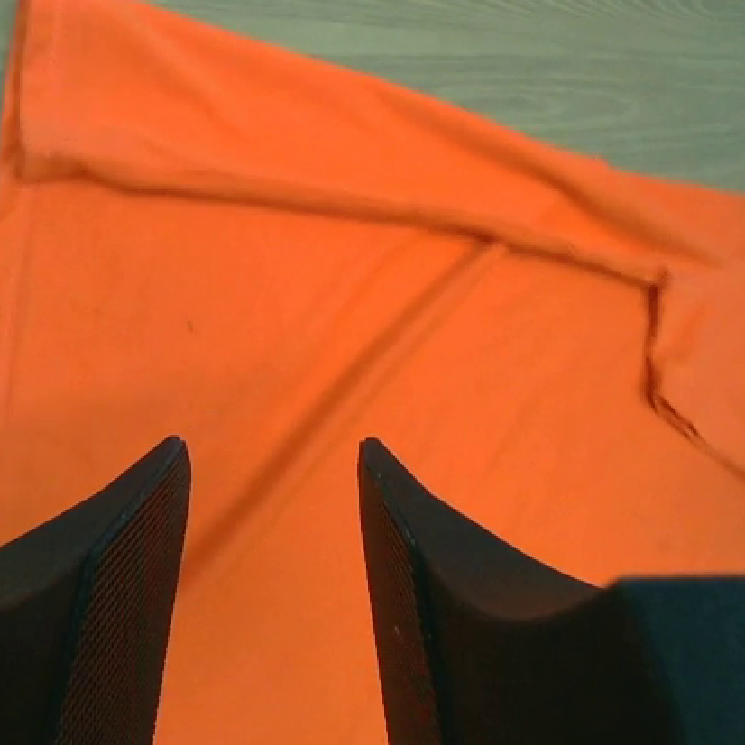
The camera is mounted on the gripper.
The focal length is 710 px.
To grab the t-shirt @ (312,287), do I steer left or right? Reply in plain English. Should be right.
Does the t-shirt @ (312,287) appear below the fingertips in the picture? No.
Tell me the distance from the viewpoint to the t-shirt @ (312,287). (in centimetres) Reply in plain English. The depth is 33.9 centimetres.
